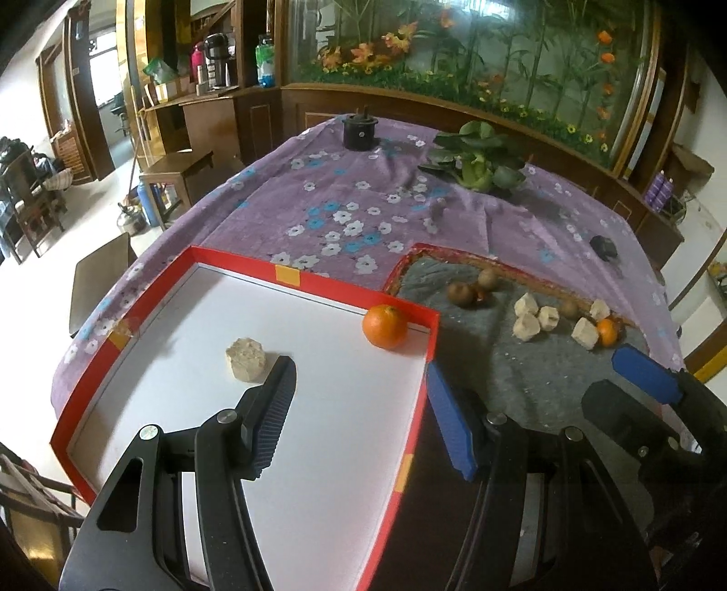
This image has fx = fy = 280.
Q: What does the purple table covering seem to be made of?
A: Fabric
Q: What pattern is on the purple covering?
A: White and blue flowers
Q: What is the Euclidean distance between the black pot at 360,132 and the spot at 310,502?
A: 21.2 inches
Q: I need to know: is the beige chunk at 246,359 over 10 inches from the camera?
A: Nope
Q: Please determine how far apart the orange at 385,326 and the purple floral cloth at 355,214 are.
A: 7.7 inches
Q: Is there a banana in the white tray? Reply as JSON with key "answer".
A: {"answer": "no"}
